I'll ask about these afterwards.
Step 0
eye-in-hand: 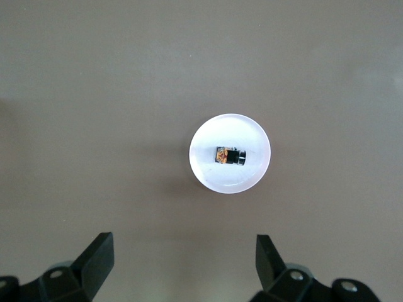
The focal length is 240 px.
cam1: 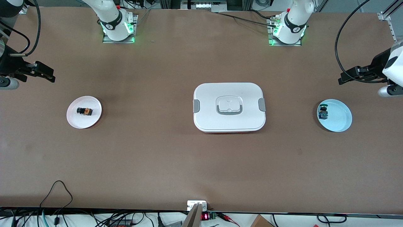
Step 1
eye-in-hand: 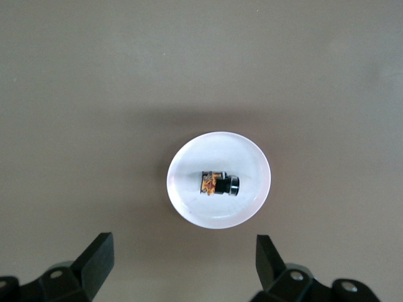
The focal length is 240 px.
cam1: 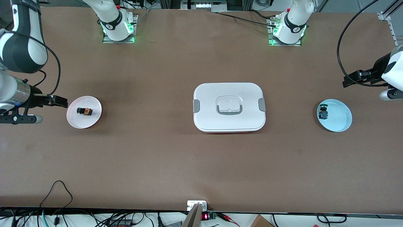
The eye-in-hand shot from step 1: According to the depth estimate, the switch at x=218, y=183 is 42.1 cm from the camera.
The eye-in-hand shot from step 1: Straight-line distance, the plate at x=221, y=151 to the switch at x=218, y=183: 5.8 cm.
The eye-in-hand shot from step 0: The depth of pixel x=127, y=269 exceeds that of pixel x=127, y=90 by 8.5 cm.
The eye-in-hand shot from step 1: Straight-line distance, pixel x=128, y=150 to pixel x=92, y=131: 6.8 cm.
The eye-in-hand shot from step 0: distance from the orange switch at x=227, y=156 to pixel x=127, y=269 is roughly 39.4 cm
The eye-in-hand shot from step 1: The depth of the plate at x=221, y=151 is 43.3 cm.
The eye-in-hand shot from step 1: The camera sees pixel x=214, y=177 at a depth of 42.5 cm.
